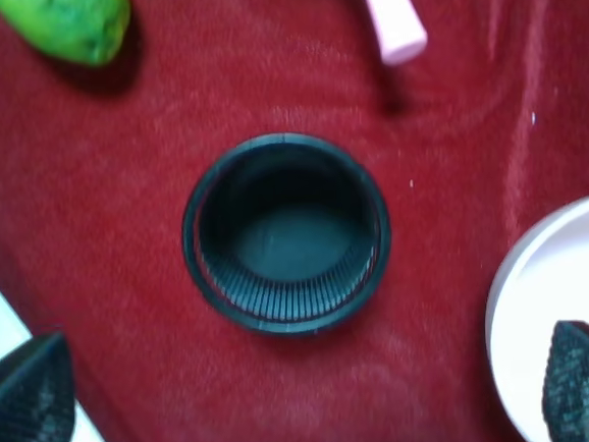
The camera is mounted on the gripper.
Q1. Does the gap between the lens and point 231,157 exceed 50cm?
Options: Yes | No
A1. No

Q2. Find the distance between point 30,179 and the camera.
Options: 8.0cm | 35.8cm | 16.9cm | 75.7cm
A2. 35.8cm

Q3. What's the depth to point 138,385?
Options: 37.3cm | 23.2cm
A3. 37.3cm

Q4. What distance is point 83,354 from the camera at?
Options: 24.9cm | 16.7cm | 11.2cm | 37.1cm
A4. 37.1cm

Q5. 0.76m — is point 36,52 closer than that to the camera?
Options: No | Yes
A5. Yes

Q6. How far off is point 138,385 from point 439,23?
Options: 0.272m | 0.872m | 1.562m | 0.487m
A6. 0.272m

